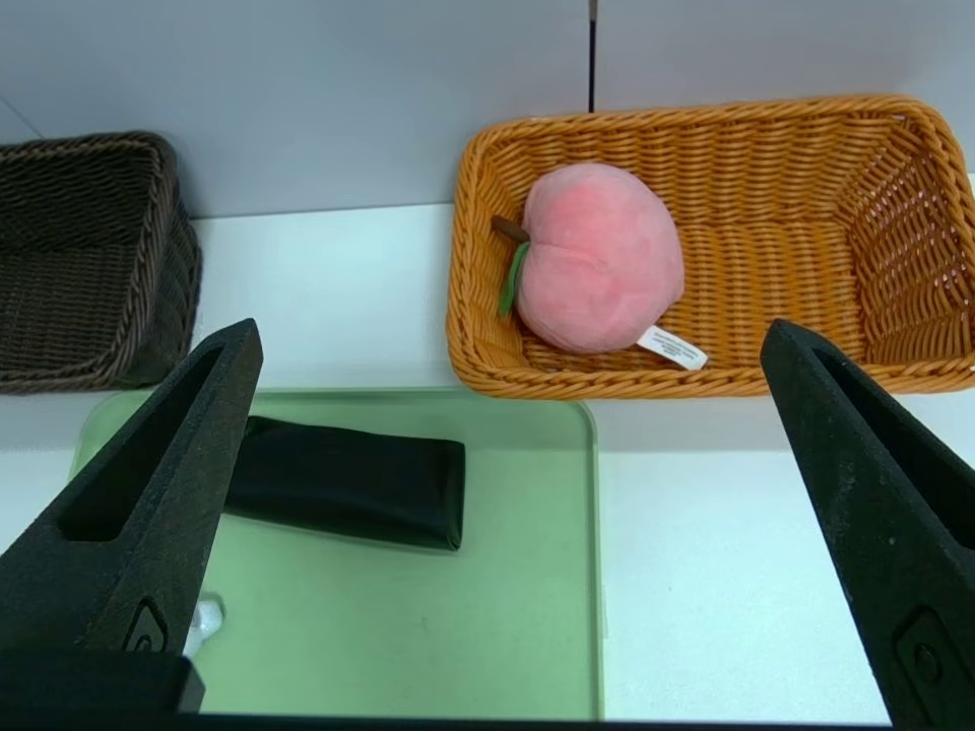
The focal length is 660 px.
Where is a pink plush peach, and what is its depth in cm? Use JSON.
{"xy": [602, 277], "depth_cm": 38.3}
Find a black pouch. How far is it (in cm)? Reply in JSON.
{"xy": [340, 480], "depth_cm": 41.5}
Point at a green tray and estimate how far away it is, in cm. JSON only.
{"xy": [377, 627], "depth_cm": 41.5}
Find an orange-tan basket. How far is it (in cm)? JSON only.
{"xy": [809, 186], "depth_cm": 44.5}
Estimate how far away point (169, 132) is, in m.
0.479
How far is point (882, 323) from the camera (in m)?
0.411
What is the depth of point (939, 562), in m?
0.073
